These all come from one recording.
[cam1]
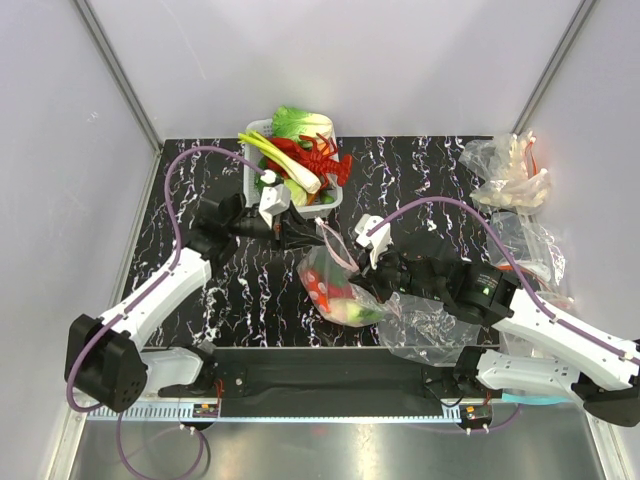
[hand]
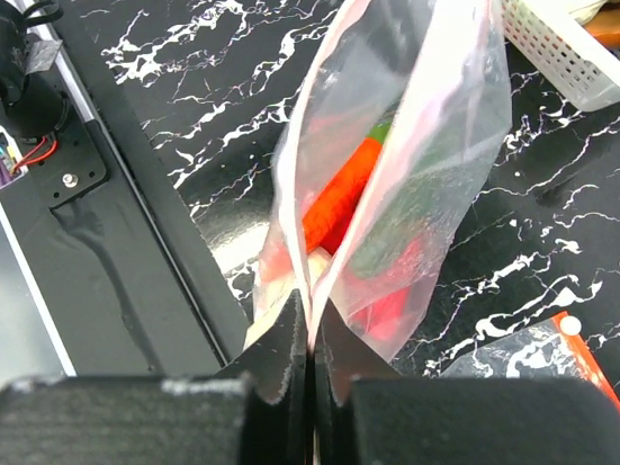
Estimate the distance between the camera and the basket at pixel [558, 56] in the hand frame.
15.1 inches
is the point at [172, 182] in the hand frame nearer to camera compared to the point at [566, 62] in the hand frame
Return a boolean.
false
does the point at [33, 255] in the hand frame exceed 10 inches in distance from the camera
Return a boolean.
true
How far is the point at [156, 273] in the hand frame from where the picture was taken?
16.5 inches
